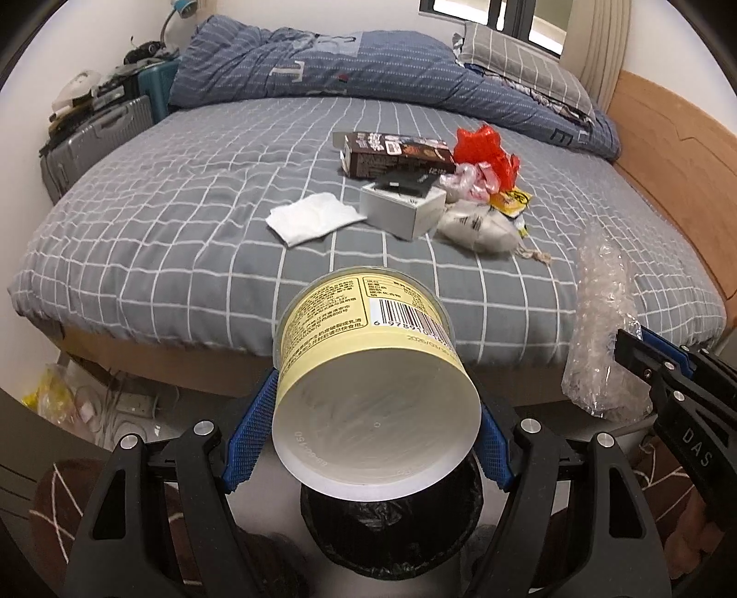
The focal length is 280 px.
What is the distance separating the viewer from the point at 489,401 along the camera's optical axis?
8.5 cm

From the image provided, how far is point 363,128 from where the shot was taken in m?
0.568

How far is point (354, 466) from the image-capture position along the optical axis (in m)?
0.081

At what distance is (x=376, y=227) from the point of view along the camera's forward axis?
0.298 m

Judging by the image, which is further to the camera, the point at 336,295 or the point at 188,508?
the point at 336,295

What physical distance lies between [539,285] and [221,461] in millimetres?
314

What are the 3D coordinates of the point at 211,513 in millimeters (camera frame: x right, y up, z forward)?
(-33, -46, 41)

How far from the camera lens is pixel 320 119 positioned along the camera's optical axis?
1.965ft

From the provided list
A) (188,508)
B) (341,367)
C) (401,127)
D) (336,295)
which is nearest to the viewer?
(188,508)

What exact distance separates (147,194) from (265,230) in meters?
0.250

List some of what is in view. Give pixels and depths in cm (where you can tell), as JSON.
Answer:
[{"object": "blue quilt", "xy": [346, 69], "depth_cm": 72.4}, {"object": "white tissue", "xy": [313, 221], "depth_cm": 28.3}, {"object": "brown carton", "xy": [392, 152], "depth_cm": 34.6}, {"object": "pillow", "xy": [520, 64]}, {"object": "power strip", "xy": [134, 405], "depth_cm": 56.9}, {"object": "pale yellow cup", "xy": [368, 368], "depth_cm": 7.4}]

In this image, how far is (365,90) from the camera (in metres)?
0.796

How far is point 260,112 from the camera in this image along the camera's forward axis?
66.5cm

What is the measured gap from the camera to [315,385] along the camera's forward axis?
2.93 inches

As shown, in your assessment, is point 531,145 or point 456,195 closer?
point 456,195

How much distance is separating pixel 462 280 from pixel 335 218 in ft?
0.481

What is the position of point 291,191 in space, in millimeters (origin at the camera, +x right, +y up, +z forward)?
(-92, 138, 325)

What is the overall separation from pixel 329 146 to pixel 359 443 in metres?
0.492
